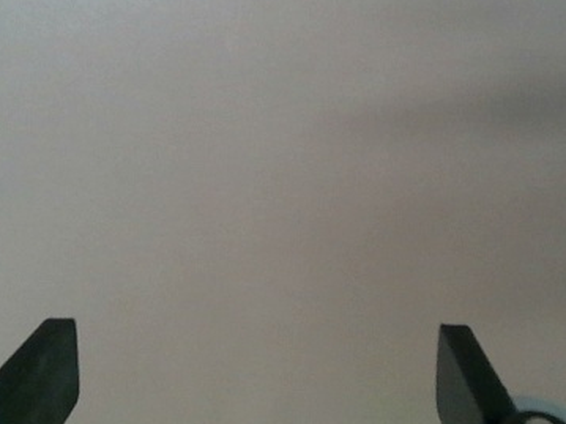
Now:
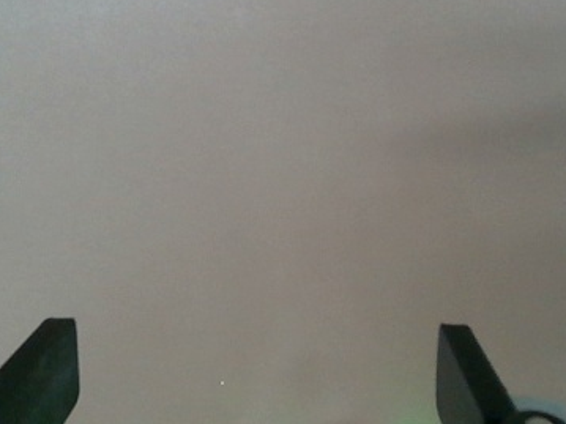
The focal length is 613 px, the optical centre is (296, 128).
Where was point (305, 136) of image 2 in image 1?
[295, 172]
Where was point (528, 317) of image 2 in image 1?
[520, 366]
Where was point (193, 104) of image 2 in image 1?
[174, 134]
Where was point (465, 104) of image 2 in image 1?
[469, 146]
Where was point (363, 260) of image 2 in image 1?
[351, 304]
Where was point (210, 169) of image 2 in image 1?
[191, 203]
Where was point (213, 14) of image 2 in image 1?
[201, 38]
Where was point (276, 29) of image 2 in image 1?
[270, 56]
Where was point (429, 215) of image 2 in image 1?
[424, 259]
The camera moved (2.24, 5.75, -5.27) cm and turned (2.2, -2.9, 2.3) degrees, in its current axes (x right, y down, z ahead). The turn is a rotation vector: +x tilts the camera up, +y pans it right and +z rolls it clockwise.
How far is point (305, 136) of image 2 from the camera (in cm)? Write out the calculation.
Match in image 1: (295, 172)
Lens distortion: small
With the camera's turn undone = (295, 172) rotated by (-2.2, 2.9, -2.3) degrees = (328, 195)
Parallax in y = 195 − 136 = 59 px
Pixels from centre = 195 − 128 = 67 px
Depth = (focal length × move down − pixels from centre × move ahead) / parallax = (613 × 5.75 − 67 × (-5.27)) / 59 = (3524.75 − (-353.09)) / 59 = 3877.84 / 59 = 65.7 cm
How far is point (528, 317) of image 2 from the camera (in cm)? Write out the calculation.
Match in image 1: (520, 366)
Lens distortion: small
With the camera's turn undone = (520, 366) rotated by (-2.2, 2.9, -2.3) degrees = (570, 389)
Parallax in y = 389 − 317 = 72 px
Pixels from centre = 389 − 128 = 261 px
Depth = (focal length × move down − pixels from centre × move ahead) / parallax = (613 × 5.75 − 261 × (-5.27)) / 72 = (3524.75 − (-1375.47)) / 72 = 4900.22 / 72 = 68.1 cm
